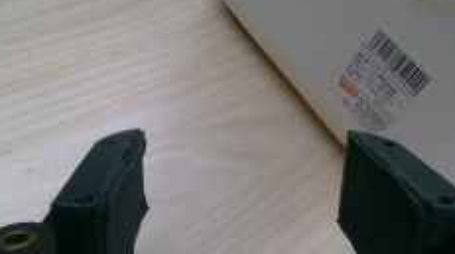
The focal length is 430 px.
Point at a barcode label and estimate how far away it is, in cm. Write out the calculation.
Position in the image: (400, 65)
Opposite edges: (373, 39), (423, 89)
Apparent size = sqrt((423 - 373)**2 + (89 - 39)**2) = 71 px
Actual size ~ 2.3 cm
Distance = focal length * actual size / apparent size = 430 * 2.3 / 71 = 13.9 cm
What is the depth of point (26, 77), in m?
0.183
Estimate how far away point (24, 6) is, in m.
0.206
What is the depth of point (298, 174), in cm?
18.3
